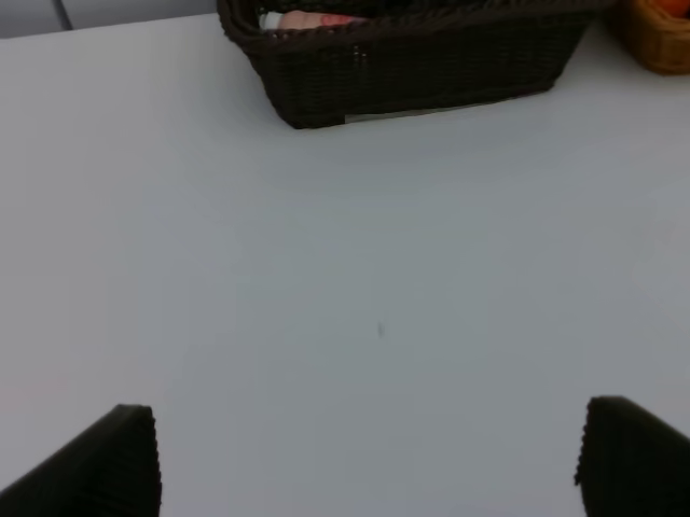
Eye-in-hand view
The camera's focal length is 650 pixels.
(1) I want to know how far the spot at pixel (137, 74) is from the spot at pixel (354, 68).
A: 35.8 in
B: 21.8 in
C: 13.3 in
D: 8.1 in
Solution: D
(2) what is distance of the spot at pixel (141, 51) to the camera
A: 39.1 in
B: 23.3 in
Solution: B
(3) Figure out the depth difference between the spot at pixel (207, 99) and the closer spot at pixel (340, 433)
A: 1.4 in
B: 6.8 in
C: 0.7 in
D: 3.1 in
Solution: B
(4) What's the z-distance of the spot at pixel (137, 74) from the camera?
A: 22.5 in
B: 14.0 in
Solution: A
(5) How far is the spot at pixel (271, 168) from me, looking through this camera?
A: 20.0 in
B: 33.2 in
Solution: A
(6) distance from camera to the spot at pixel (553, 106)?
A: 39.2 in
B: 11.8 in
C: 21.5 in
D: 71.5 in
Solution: C
